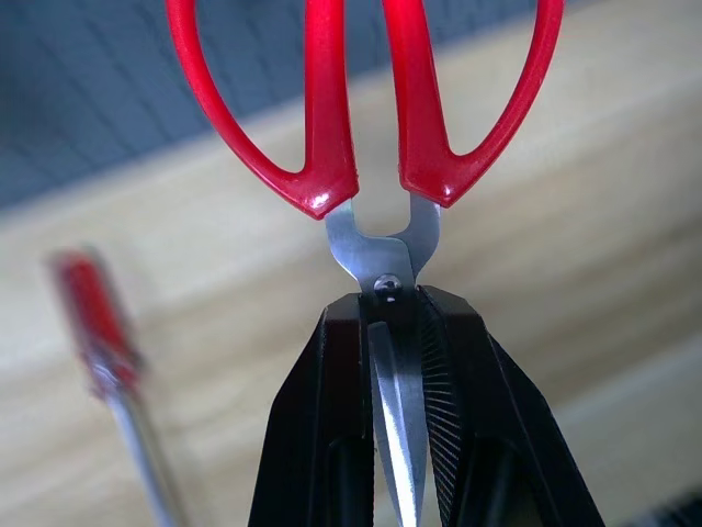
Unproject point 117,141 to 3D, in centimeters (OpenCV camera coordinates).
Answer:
(-14.7, -8.1, 27.3)

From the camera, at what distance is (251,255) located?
0.253m

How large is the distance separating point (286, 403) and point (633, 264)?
237 mm

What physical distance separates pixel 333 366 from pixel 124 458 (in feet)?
0.641

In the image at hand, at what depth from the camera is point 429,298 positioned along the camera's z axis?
9.3cm

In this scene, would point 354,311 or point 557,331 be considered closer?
point 354,311

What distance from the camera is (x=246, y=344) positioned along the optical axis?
233mm

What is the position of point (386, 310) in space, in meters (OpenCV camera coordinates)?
(0.008, 0.009, 0.097)

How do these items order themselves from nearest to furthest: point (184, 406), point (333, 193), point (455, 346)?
1. point (455, 346)
2. point (333, 193)
3. point (184, 406)

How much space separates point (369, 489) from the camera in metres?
0.065

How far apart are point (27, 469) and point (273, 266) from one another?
0.159m

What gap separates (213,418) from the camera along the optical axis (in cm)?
21.9

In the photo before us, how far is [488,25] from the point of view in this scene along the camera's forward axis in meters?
0.300

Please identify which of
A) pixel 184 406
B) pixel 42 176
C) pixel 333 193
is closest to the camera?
pixel 333 193

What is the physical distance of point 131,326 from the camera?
0.239 meters

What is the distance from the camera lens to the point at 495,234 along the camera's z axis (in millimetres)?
247

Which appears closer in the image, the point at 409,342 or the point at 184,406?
the point at 409,342

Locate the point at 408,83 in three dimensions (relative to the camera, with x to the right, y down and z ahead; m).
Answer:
(0.013, -0.040, 0.092)

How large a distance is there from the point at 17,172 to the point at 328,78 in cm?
27.1

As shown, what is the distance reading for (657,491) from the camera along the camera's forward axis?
19.5 cm

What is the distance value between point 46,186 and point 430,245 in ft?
0.949

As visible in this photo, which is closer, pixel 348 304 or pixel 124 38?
pixel 348 304

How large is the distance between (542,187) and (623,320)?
8.7 cm
